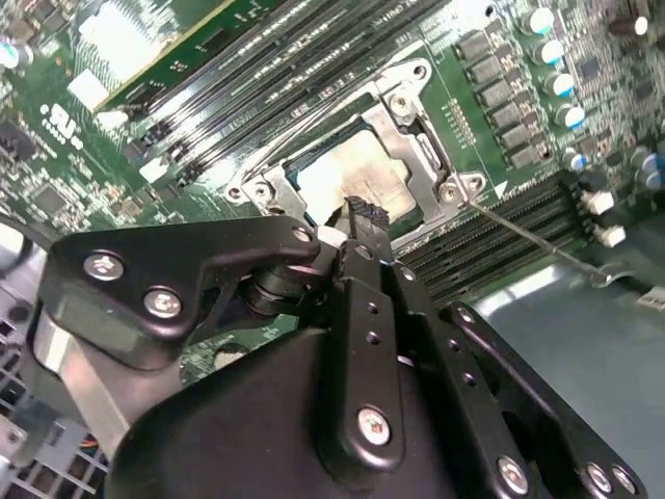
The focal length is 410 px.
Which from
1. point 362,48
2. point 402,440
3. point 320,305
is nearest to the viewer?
point 402,440

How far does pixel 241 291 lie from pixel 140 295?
41 millimetres

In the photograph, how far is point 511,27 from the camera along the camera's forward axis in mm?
156

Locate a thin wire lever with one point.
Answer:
(522, 231)

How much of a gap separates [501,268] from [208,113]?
0.515 feet

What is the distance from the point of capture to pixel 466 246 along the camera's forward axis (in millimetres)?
201

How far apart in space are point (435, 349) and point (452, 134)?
0.115m

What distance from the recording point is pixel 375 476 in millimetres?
58

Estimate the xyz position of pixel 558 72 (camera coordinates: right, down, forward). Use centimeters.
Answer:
(9.1, -7.0, 16.3)

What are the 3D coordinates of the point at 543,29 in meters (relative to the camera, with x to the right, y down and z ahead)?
(0.078, -0.080, 0.149)

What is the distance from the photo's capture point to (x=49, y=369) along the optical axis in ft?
0.236

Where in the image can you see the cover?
[407, 115]

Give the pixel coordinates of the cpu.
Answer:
(360, 173)

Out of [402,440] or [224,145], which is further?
[224,145]

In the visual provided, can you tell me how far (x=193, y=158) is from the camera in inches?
6.96

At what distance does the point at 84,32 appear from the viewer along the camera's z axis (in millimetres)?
154

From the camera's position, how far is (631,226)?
0.200 meters

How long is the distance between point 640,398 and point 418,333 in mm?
108

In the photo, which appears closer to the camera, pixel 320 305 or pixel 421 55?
pixel 320 305

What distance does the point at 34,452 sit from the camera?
0.556 ft
